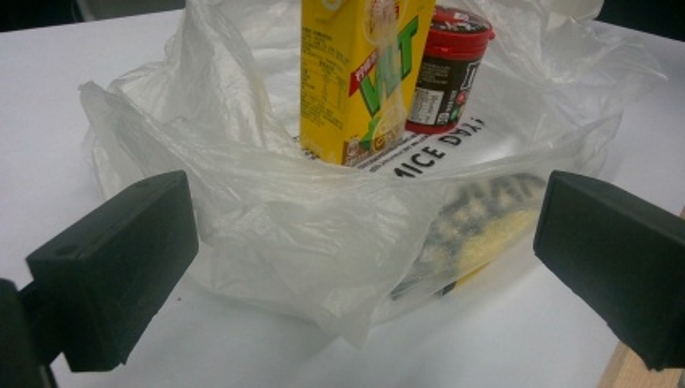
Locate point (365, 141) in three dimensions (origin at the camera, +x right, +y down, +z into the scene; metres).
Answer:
(0.015, -0.033, 0.220)

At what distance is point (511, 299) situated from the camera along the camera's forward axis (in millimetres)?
169

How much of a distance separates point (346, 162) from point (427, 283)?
92mm

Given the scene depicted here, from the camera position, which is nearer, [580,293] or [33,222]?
[580,293]

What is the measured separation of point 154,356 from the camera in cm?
13.5

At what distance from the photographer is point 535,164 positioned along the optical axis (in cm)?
19.7

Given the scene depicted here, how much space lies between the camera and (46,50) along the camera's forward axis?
0.31m

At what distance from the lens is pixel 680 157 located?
28.2 centimetres

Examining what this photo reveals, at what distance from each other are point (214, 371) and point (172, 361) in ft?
0.06

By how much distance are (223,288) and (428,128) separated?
18.2cm

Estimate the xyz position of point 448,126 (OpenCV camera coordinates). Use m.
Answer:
(0.079, -0.050, 0.262)

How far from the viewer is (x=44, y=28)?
0.34m

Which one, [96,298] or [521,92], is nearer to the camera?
[96,298]

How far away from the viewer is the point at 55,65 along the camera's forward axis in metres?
0.29

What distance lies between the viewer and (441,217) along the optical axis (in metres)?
0.18

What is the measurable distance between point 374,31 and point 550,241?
0.13 m

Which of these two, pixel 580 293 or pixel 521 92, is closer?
pixel 580 293
